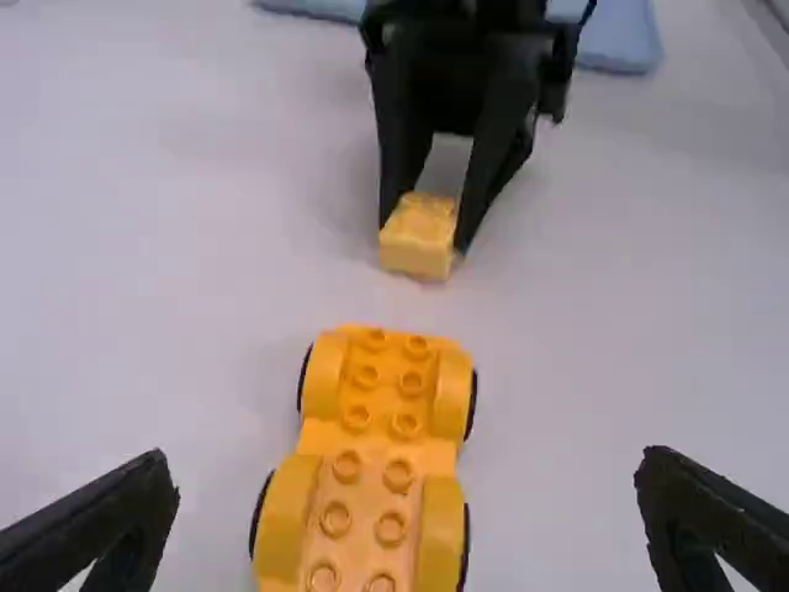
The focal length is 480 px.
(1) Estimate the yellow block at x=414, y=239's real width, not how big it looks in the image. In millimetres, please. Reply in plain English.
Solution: To fit around the yellow block at x=414, y=239, the fingers should spread 33 millimetres.
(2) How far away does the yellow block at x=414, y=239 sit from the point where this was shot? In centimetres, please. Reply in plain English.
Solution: The yellow block at x=414, y=239 is at a depth of 21.6 centimetres.
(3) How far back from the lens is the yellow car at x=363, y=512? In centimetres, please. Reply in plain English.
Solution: Looking through the camera, the yellow car at x=363, y=512 is about 13.7 centimetres away.
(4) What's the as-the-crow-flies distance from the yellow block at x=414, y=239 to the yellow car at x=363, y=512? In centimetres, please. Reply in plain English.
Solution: A string stretched from the yellow block at x=414, y=239 to the yellow car at x=363, y=512 would measure 11.9 centimetres.
